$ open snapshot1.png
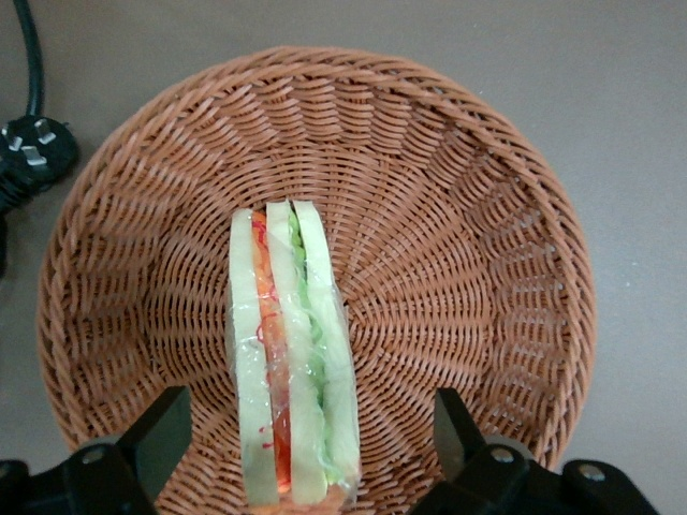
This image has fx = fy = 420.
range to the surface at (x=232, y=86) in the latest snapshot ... 8.2 inches.
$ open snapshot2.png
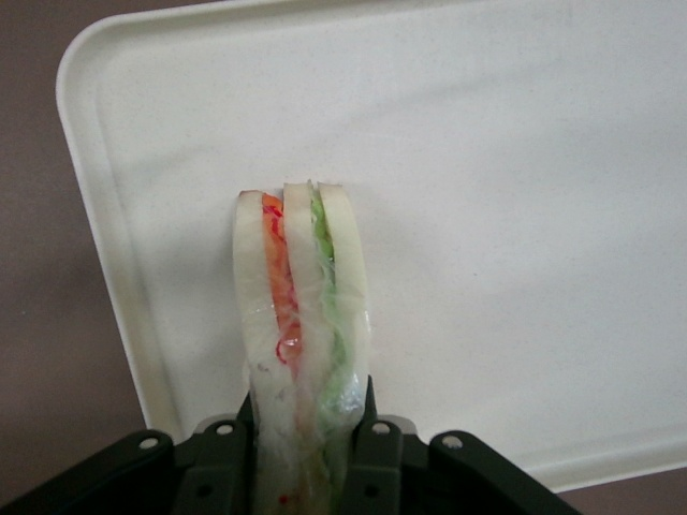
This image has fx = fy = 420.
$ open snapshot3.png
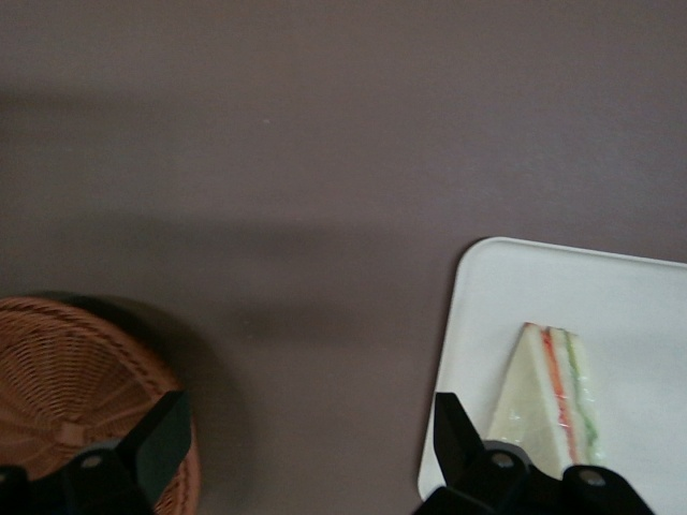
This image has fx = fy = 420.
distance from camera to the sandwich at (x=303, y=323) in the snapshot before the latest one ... 5.9 inches.
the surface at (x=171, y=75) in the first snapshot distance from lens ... 10.1 inches.
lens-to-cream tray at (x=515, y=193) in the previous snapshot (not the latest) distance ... 8.3 inches.
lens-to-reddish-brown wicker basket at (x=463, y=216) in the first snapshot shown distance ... 10.1 inches.
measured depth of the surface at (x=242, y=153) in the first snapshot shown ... 9.7 inches.
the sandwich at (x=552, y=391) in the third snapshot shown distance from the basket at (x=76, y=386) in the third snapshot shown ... 17.2 inches.
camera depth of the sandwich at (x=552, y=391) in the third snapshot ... 13.7 inches.
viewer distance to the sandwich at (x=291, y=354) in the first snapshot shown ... 6.8 inches.
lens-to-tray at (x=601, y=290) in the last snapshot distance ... 13.8 inches.
